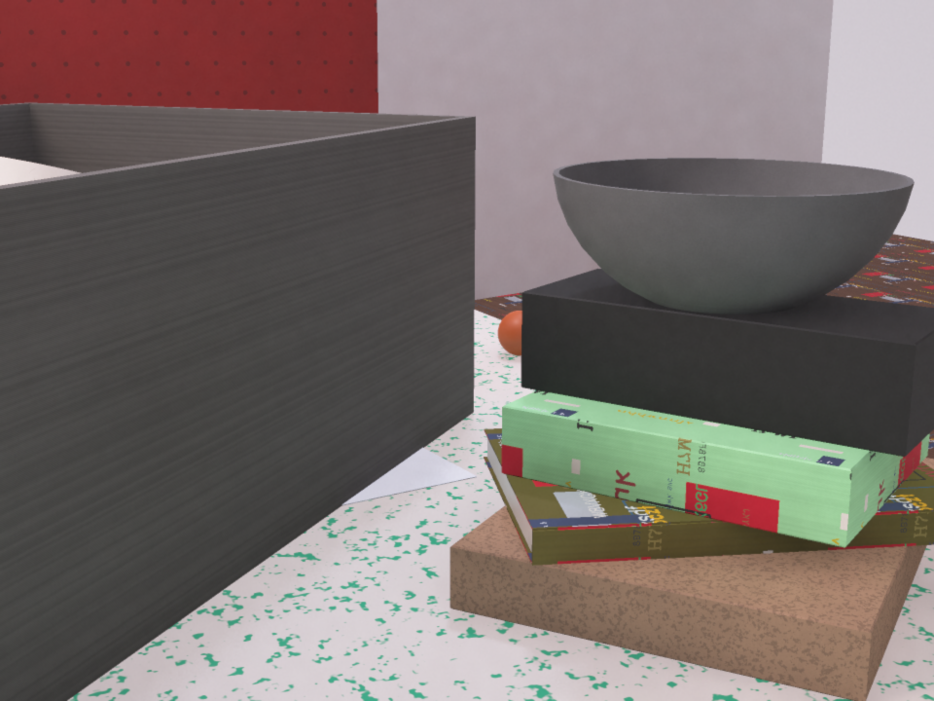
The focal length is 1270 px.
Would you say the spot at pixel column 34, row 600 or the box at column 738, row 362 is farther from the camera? Looks like the box at column 738, row 362.
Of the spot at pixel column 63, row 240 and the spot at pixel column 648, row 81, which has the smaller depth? The spot at pixel column 63, row 240 is in front.
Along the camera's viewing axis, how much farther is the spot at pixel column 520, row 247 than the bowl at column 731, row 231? Close to 4104mm.
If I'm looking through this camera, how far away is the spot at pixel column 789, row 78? It's about 5460mm away.
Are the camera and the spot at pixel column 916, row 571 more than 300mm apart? Yes.
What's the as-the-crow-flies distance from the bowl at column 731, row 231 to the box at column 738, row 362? Close to 77mm.
